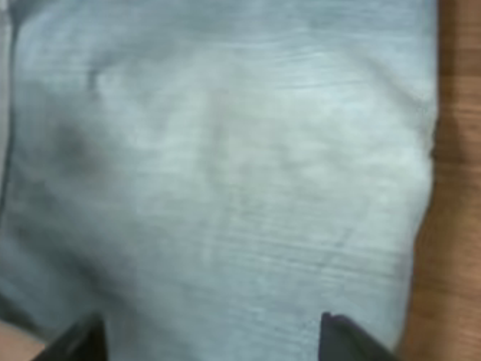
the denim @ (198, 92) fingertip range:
6 inches.
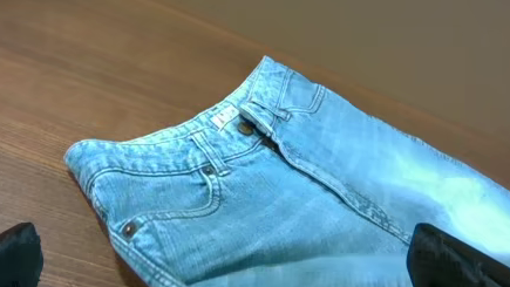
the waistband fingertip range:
11 inches.
